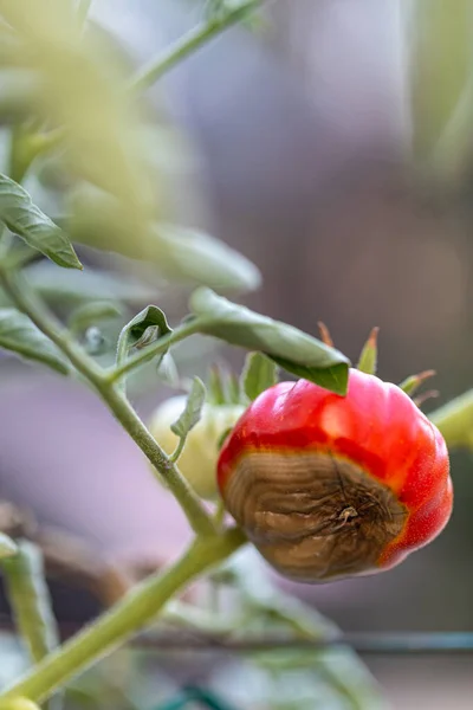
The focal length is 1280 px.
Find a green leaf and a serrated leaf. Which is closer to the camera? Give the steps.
Green leaf: pixel (159, 245), depth ≈ 40.6 cm
Serrated leaf: pixel (271, 340), depth ≈ 27.9 cm
Depths: 27.9 < 40.6
Answer: serrated leaf
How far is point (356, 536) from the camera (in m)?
0.313
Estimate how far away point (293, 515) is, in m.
0.309
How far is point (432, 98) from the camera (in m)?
0.274
